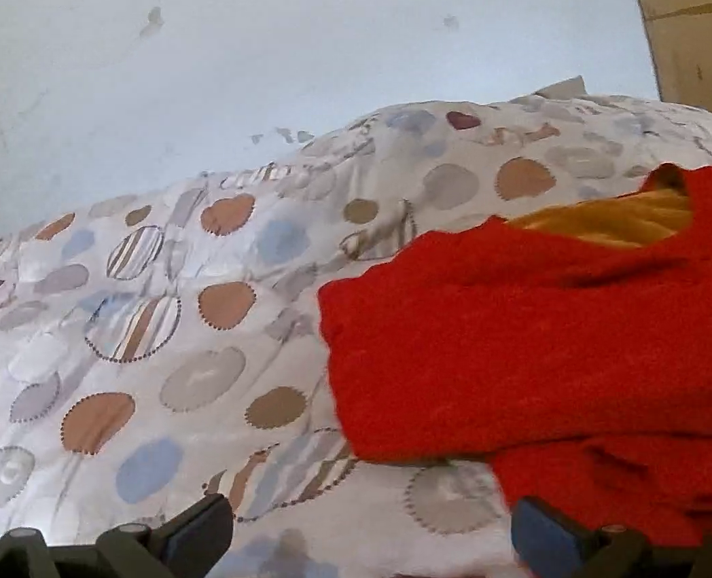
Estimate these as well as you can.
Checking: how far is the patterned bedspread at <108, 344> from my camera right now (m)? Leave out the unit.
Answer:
0.385
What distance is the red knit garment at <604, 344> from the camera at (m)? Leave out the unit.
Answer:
0.225
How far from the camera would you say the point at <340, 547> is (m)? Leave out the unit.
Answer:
0.180
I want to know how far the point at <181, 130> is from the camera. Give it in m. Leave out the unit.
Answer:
1.343
